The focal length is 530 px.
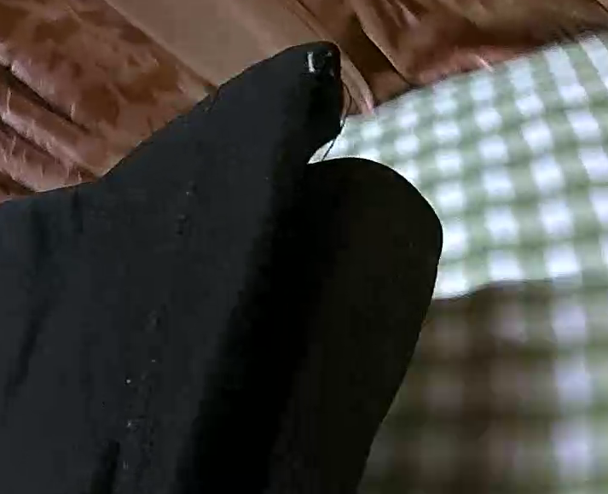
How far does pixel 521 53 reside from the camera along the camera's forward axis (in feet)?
1.089

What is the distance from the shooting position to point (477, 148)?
294 millimetres

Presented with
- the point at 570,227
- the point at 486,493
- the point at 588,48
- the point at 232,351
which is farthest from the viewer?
the point at 588,48

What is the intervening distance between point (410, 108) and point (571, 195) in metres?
0.152

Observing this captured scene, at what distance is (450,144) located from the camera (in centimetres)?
31.0

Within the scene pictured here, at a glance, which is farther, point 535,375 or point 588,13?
point 588,13

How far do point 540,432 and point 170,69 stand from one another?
1.172 ft

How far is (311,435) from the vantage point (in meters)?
0.100

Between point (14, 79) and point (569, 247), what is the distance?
0.417 meters

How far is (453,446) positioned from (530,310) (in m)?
0.069

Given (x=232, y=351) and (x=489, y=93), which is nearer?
(x=232, y=351)

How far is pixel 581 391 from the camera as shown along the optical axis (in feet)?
0.582

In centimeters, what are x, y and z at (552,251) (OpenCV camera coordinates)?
(11.7, -0.2, 22.6)

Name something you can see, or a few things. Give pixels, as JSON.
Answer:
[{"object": "black pants", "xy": [149, 305]}]

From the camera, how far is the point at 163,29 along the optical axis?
343 millimetres

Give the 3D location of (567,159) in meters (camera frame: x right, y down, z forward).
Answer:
(0.140, -0.050, 0.250)

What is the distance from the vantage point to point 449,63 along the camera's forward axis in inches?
14.25

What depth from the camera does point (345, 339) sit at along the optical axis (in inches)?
4.41
